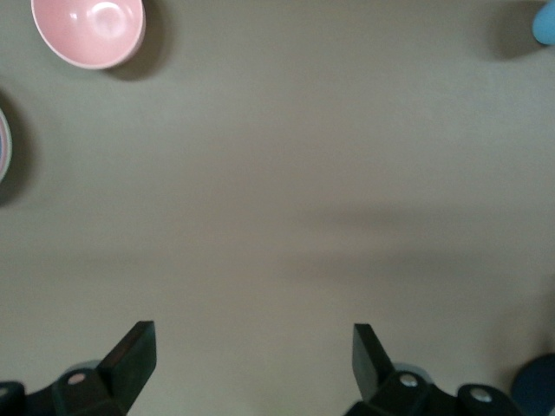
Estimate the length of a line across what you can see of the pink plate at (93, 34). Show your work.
Physical span ~ 12.7 cm
Opposite edges: (41, 34), (143, 34)
Apparent span = 143 - 41 = 102 px
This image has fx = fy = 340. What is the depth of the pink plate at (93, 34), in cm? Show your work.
Depth = focal length * physical span / apparent span = 340 * 12.7 / 102 = 42.3 cm
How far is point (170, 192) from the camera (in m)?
0.516
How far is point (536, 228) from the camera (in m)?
0.535
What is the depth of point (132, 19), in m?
0.450
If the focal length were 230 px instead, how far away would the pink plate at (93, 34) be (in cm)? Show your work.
Depth = focal length * physical span / apparent span = 230 * 12.7 / 102 = 28.6 cm
